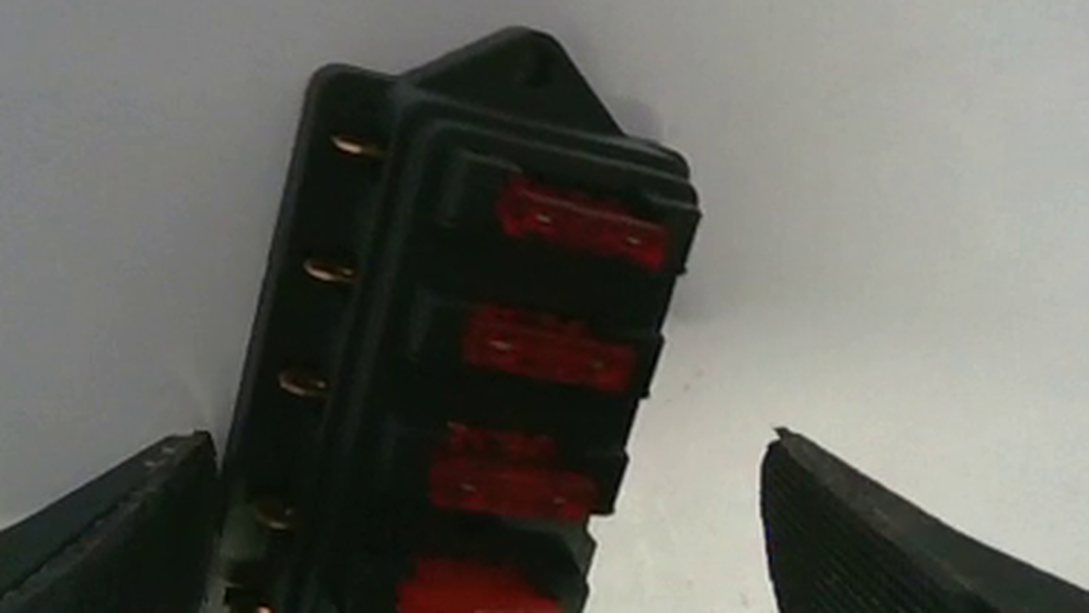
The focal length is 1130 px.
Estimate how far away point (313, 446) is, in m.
0.141
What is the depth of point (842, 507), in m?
0.117
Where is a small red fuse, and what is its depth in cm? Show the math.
Pixel: (478, 602)
Opposite edges: (396, 595), (561, 607)
Apparent size = √((561 − 396)² + (607 − 595)²) = 165 px
True size ≈ 2.1 cm
Distance = focal length × true size ÷ apparent size = 1130 × 2.1 ÷ 165 = 14.4 cm
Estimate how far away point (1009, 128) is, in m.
0.175
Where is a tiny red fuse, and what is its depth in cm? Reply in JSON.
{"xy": [509, 342], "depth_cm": 13.2}
